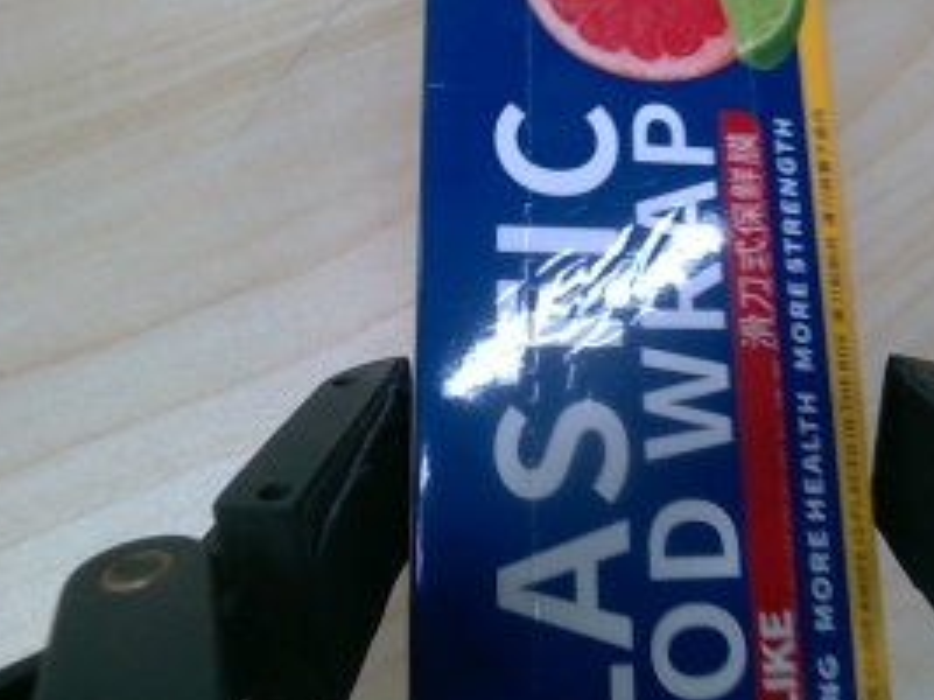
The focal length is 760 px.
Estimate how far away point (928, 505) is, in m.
0.082
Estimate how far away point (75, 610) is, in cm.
6.0
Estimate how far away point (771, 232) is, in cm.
7.9
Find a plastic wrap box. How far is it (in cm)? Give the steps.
Location: (638, 376)
Edge pixels: (418, 360), (855, 360)
Apparent size = 855 - 418 = 437 px
Actual size ~ 4.5 cm
Depth = focal length * actual size / apparent size = 760 * 4.5 / 437 = 7.8 cm
